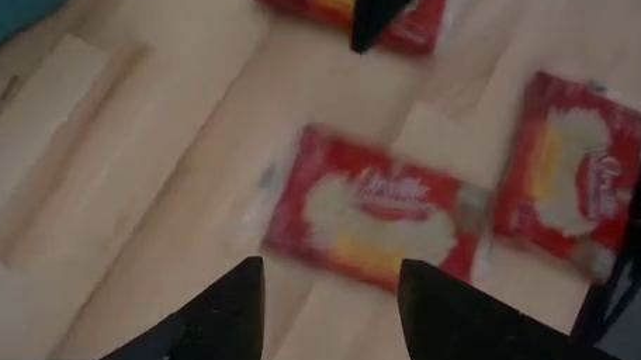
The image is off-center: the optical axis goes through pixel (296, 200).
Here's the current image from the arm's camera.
<question>Write the position of the red packet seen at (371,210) relative to the camera as x, y, z, in cm, using the axes x forward, y left, z up.</question>
<answer>[37.0, -6.1, -0.8]</answer>
